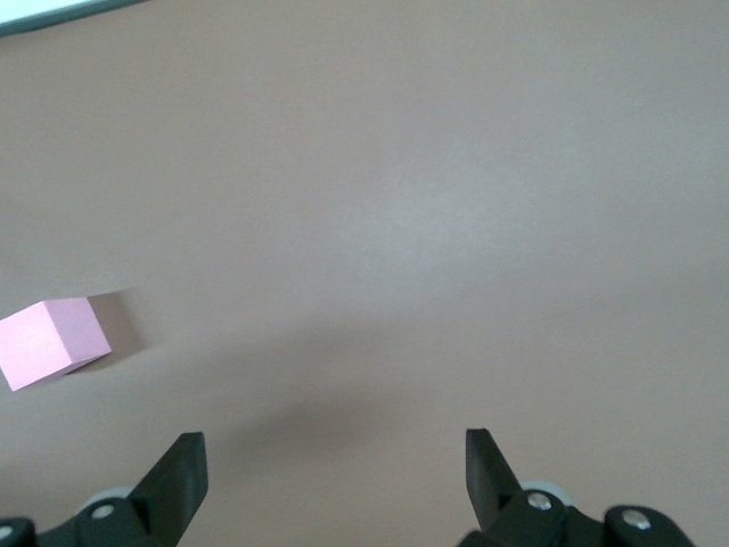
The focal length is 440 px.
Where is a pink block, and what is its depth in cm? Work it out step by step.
Position in the image: (54, 336)
Opposite edges: (31, 305), (62, 373)
Apparent span = √((62 − 31)² + (373 − 305)²) = 75 px
True span ≈ 6.5 cm
Depth = focal length × true span ÷ apparent span = 440 × 6.5 ÷ 75 = 38.1 cm
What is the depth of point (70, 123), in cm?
44.8
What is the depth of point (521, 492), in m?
0.111
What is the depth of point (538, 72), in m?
0.441
